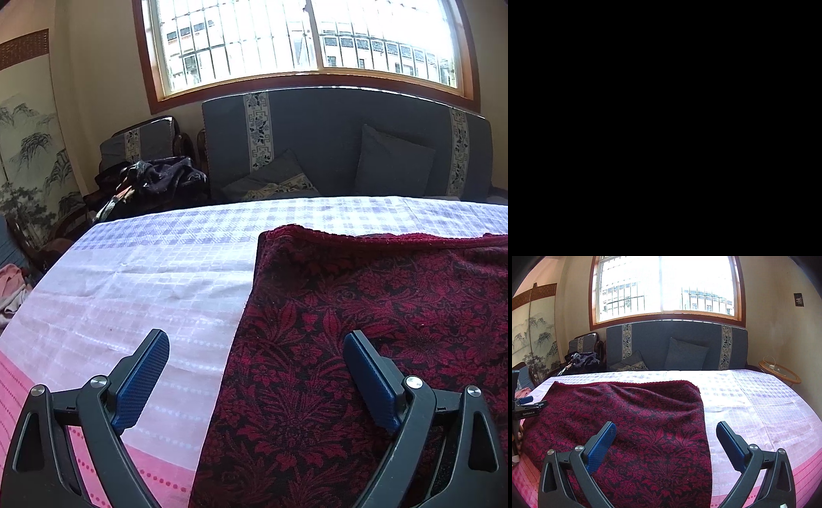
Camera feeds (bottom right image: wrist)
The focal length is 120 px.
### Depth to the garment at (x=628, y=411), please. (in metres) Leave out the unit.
0.17

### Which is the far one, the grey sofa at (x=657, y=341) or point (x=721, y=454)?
grey sofa at (x=657, y=341)

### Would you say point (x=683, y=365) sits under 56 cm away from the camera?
nope

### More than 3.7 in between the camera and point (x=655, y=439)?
yep

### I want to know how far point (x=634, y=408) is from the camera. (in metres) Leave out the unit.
0.18

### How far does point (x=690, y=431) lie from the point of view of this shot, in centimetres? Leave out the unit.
14

